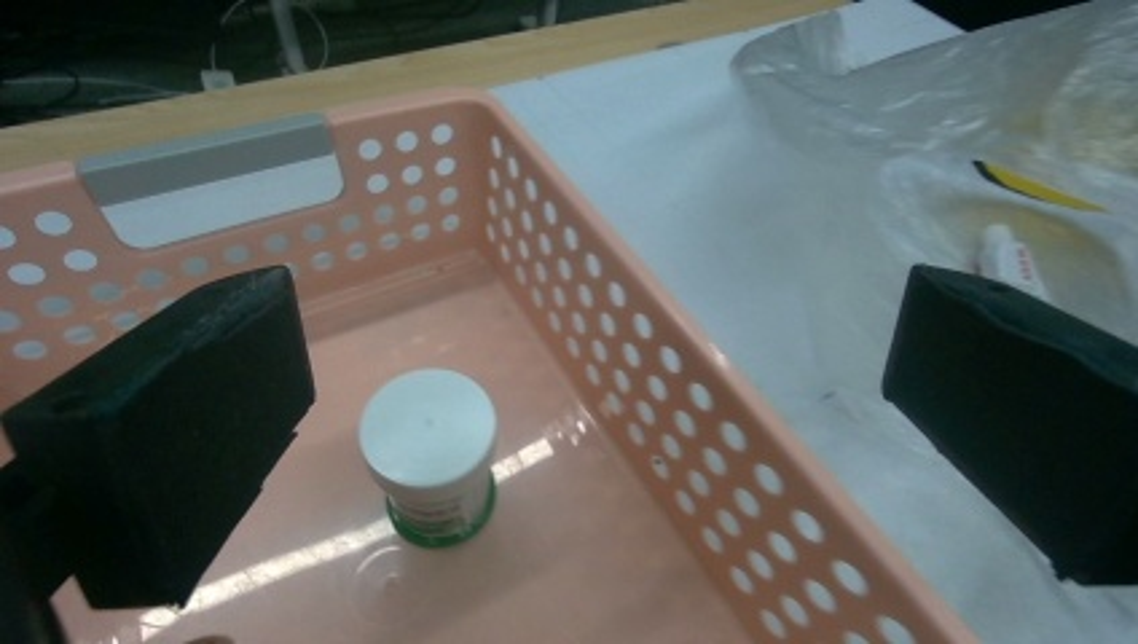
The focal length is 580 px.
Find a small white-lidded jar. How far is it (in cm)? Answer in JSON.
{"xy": [428, 422], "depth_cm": 17.5}
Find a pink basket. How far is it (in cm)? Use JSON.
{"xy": [468, 275], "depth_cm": 28.2}
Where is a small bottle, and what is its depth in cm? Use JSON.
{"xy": [1005, 261], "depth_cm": 30.9}
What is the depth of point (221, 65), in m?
1.424
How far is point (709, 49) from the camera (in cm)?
45.0
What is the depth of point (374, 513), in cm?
20.9
